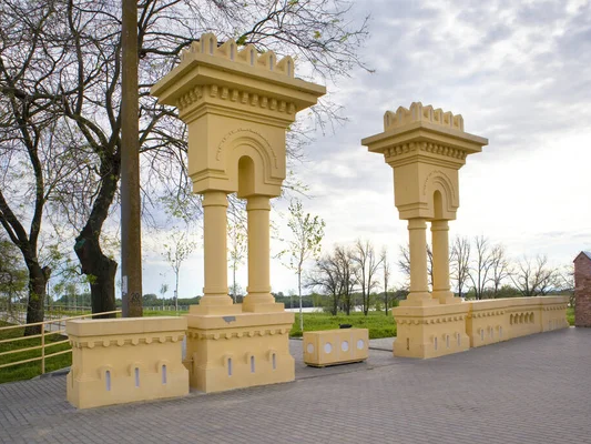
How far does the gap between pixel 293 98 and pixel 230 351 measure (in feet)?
14.9

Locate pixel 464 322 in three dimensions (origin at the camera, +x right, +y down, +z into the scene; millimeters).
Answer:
(4144, 2467, 13142)

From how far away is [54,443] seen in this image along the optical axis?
5883mm

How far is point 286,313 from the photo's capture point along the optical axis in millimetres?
9353

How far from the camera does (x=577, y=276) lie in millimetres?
18119

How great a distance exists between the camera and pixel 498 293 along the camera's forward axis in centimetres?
4584

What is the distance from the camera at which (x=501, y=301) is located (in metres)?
14.6

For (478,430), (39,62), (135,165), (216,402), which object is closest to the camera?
(478,430)

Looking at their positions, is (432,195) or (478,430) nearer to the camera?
(478,430)

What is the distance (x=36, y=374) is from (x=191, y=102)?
7620 mm

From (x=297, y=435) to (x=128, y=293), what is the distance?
13.8ft

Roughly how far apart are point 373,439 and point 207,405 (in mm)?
2768

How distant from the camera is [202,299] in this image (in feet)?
29.6

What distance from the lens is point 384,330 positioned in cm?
1917

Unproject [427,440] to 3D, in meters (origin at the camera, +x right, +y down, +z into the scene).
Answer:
(1.39, 2.29, 5.63)

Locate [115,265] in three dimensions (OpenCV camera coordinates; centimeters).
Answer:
(-565, 138, 1690)

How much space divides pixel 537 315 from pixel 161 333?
1287 cm

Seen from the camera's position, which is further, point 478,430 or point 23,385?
point 23,385

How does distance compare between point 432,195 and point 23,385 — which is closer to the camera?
point 23,385

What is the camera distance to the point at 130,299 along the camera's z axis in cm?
885

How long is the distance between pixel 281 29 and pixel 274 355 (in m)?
10.4

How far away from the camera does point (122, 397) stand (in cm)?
763

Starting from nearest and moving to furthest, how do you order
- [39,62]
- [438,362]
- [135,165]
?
[135,165] → [438,362] → [39,62]
